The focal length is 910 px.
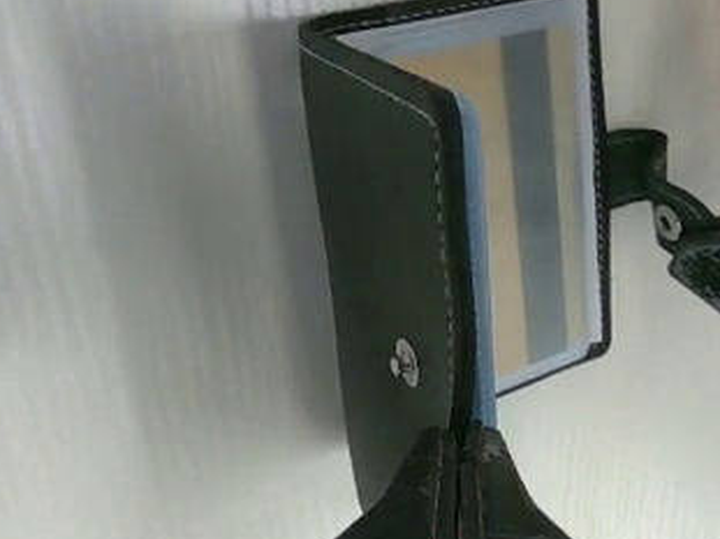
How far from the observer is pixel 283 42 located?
0.628ft

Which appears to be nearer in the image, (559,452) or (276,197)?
(276,197)

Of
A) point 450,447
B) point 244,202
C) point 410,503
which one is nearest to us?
point 410,503

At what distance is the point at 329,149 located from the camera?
0.182 meters

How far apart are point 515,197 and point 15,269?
0.111m

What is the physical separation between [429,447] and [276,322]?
0.280 ft

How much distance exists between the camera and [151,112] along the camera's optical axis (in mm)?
183

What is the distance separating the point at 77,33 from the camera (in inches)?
6.84

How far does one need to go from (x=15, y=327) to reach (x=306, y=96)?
0.242 feet

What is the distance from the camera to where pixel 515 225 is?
21.9cm

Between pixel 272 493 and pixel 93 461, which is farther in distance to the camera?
pixel 272 493

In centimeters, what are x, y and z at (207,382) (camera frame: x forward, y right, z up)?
(20.5, -3.4, -2.5)

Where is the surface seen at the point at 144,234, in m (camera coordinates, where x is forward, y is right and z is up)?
(0.190, -0.043, 0.007)

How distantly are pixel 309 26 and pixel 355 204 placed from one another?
4.1 centimetres

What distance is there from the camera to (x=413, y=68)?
0.653 feet

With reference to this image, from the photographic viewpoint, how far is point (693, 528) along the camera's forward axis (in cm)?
30.6

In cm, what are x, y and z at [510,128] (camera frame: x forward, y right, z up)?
(21.2, 3.5, 3.3)

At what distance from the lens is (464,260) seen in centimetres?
13.2

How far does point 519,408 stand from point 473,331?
4.79 inches

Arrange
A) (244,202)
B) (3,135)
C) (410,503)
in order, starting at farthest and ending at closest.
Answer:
(244,202) → (3,135) → (410,503)

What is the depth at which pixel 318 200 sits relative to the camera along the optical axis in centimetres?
20.1

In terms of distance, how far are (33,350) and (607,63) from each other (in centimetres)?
15.1

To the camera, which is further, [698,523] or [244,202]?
[698,523]
